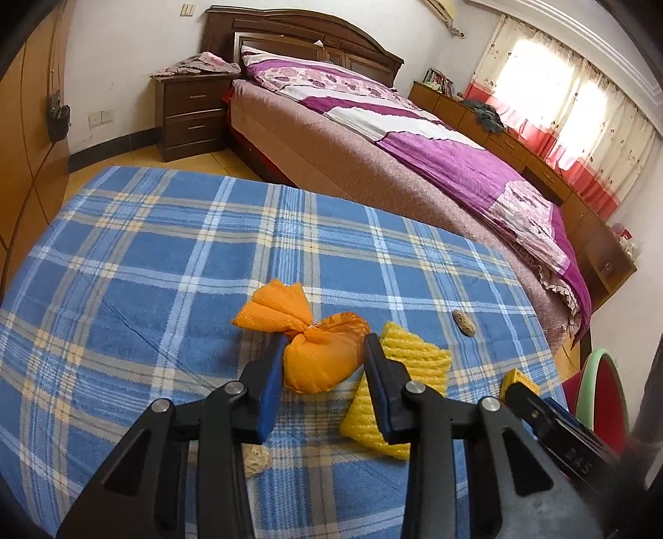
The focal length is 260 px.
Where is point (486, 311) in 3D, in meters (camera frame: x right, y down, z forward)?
(0.163, 0.039, 0.224)

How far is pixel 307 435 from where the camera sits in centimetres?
11.4

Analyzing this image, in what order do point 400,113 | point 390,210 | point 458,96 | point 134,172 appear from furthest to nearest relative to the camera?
point 458,96 > point 400,113 > point 390,210 > point 134,172

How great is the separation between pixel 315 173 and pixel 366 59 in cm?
187.1

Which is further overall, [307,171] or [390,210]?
[307,171]

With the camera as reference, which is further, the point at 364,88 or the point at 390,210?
the point at 364,88

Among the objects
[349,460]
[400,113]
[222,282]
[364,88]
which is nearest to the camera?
[349,460]

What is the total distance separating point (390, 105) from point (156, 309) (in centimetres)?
180.1

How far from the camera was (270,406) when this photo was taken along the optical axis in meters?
0.08

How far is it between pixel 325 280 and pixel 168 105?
142.7 centimetres

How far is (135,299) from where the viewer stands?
128 mm

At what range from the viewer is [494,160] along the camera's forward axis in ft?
4.50

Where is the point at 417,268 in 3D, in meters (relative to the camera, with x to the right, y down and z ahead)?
(0.084, -0.006, 0.231)

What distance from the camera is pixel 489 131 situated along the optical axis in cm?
209.7

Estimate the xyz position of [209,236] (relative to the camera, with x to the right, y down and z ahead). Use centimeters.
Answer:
(-9.2, -2.9, 18.0)

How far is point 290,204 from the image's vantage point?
0.770 ft

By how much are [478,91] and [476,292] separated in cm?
340.9

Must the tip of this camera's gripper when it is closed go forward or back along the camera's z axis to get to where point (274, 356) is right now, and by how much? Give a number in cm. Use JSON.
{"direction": "back", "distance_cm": 3.3}

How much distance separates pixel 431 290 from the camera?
218mm

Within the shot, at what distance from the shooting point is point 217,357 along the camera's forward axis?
4.98 inches

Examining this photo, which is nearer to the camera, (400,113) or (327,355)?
(327,355)

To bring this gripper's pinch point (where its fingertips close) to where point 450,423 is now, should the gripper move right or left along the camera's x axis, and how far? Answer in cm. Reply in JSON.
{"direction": "right", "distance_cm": 3.6}

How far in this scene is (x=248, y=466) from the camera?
0.279 feet

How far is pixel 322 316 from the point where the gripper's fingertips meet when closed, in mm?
37

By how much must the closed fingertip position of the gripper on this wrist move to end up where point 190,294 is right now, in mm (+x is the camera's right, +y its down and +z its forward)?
(-87, -22, 15)

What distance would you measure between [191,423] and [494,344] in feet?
0.80

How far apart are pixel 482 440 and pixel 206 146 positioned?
1.66 metres
